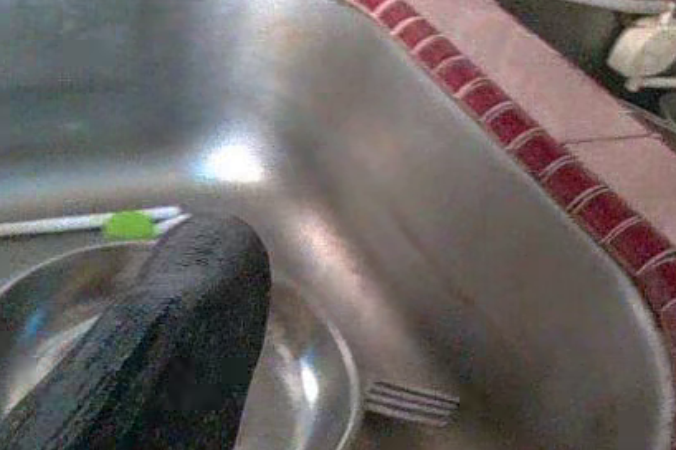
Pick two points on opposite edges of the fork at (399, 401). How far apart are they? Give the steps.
Physical size ≈ 4.6 cm
Edge pixels: (365, 396), (455, 411)
Size in pixels = √((455 − 365)² + (411 − 396)²) = 91 px
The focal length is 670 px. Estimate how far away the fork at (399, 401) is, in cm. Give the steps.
Depth = focal length × physical size / size in pixels = 670 × 4.6 / 91 = 33.9 cm
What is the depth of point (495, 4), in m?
0.39
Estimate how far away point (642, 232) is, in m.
0.25
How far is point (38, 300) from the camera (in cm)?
29.5
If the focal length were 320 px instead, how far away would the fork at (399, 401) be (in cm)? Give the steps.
Depth = focal length × physical size / size in pixels = 320 × 4.6 / 91 = 16.2 cm
